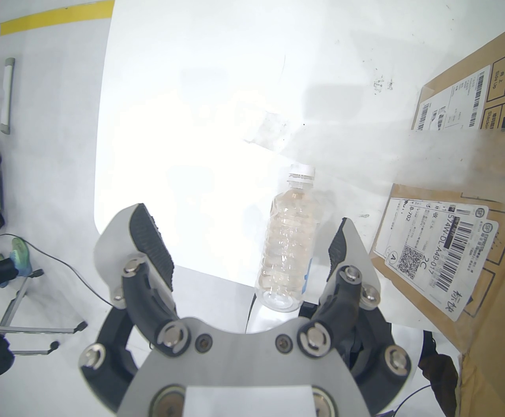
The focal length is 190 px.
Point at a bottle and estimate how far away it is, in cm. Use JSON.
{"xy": [290, 245], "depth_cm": 22.0}
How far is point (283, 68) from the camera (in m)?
0.238
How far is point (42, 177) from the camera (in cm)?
108.6
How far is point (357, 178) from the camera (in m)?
0.247
